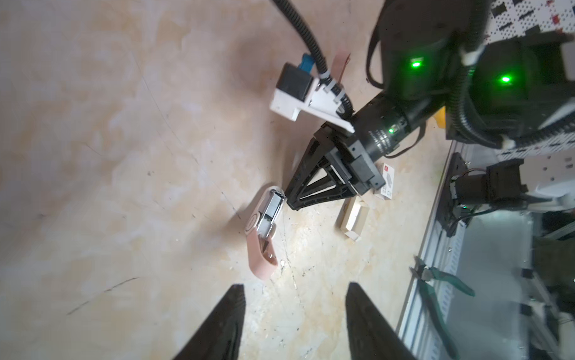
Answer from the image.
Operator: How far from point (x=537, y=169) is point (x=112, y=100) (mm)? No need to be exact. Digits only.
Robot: 597
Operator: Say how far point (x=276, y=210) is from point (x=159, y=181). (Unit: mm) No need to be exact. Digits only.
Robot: 123
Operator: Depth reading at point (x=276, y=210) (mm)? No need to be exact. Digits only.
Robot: 251
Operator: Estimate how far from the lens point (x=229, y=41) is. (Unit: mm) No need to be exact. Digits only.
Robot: 265
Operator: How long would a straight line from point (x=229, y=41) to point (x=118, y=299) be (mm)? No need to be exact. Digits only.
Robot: 278
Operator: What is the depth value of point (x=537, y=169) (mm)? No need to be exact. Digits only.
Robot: 335
